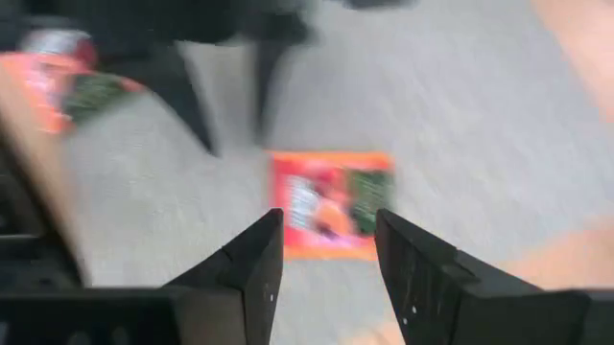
The orange-red packet has a width of 72 millimeters.
The range from the camera to the orange-red packet is 198 millimeters.
